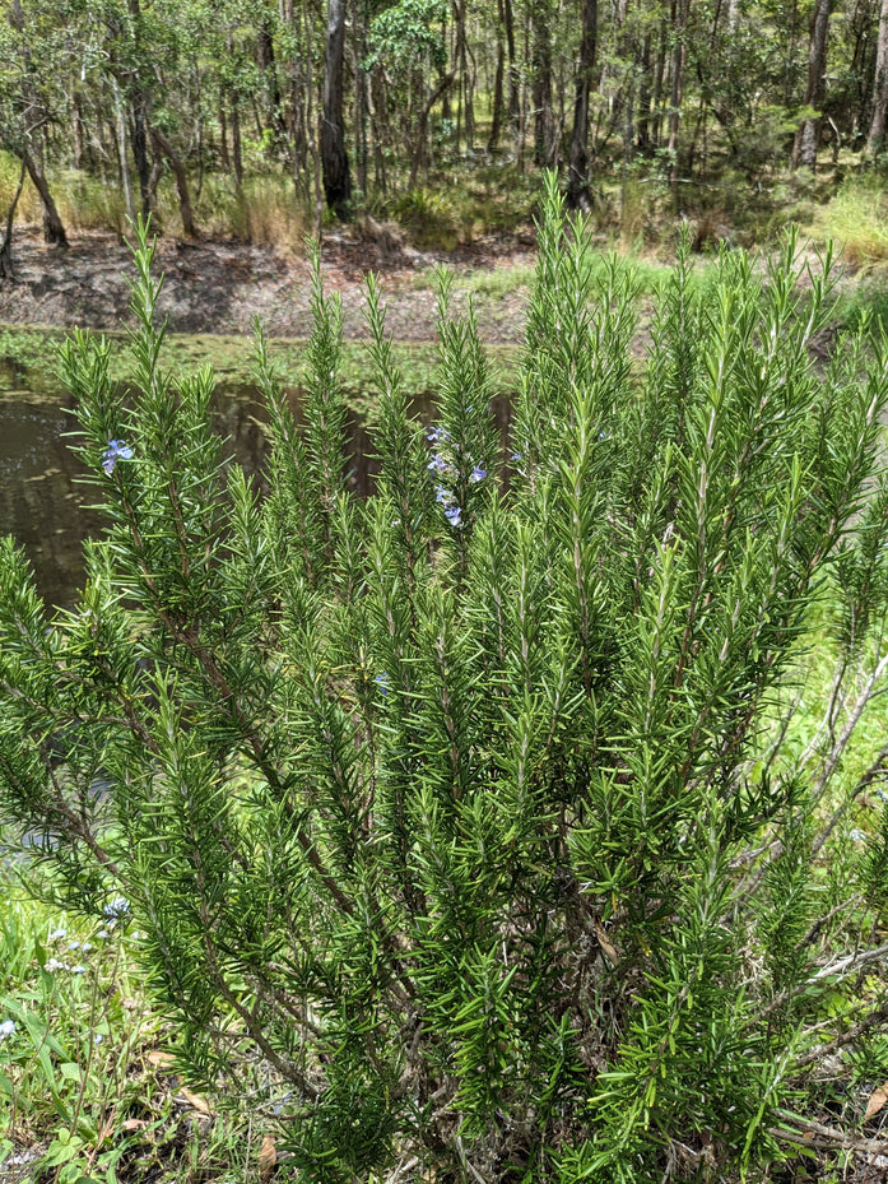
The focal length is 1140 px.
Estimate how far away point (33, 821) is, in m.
0.815
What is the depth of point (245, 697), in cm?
78.9
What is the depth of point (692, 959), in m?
0.727
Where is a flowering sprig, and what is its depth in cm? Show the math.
Location: (451, 474)
Endpoints: (442, 427), (460, 527)
Size in the image = sqrt((460 - 442)**2 + (527 - 427)**2) = 102 px
True size ~ 8.0 cm
Distance from the camera = focal length * true size / size in the image = 1140 * 8.0 / 102 = 89.4 cm
